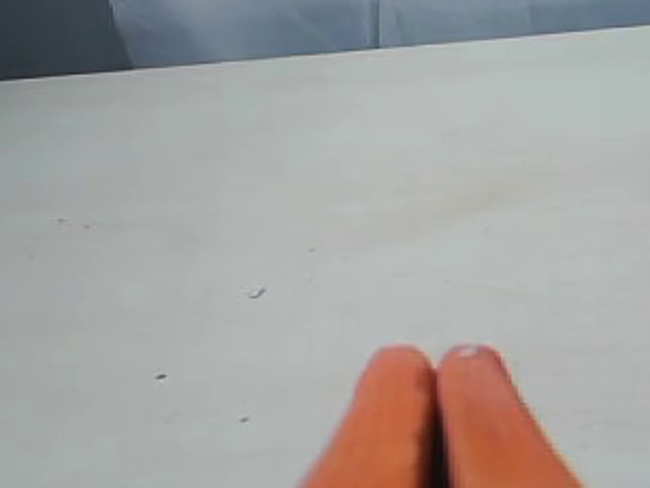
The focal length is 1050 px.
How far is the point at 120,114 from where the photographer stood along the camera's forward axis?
0.671 m

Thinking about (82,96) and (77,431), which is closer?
(77,431)

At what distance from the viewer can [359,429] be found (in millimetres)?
97

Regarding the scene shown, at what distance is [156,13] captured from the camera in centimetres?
77.4

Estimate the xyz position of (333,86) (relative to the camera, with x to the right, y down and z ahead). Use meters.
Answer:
(0.005, -0.099, 0.657)

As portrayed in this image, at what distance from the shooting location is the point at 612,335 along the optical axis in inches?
16.36

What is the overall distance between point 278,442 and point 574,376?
0.375 ft

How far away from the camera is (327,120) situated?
61.8 centimetres

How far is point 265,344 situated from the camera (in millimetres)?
450

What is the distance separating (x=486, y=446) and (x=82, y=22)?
2.501ft

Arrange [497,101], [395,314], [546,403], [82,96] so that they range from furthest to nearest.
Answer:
1. [82,96]
2. [497,101]
3. [395,314]
4. [546,403]

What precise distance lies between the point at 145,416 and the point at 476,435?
34.6 cm

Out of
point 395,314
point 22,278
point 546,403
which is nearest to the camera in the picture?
point 546,403

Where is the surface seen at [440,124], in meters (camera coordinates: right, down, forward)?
(0.065, -0.068, 0.589)

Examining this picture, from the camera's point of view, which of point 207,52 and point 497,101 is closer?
point 497,101

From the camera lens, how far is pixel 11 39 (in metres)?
0.823

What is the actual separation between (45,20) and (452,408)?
0.766 m

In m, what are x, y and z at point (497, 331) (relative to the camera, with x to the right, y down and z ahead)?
(0.071, 0.036, 0.431)

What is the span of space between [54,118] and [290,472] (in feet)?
1.227

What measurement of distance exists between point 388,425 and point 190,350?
1.199 feet

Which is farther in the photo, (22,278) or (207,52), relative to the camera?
(207,52)

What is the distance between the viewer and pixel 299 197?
0.548 meters

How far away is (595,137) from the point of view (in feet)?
1.800
